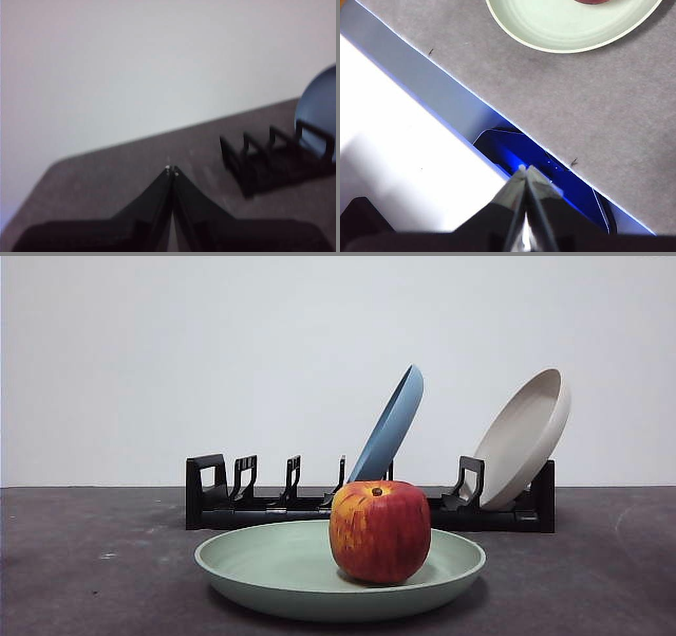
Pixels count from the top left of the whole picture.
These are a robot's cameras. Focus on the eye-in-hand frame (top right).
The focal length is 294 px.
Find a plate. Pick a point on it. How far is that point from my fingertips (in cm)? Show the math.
Where the fingertips would meet: at (526, 175), depth ≈ 13.4 cm
Plate: at (535, 16), depth ≈ 33.0 cm
Ahead = object depth - fingertip depth = 33.0 - 13.4 = 19.6 cm
Right of the fingertips ≈ 0.9 cm
Down from the fingertips ≈ -14.1 cm
Distance = √(ahead² + right² + down²) = √(19.6² + 0.9² + (-14.1)²) = 24.2 cm
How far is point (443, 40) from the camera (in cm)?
36.3
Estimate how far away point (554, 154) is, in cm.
30.4
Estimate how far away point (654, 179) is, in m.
0.272
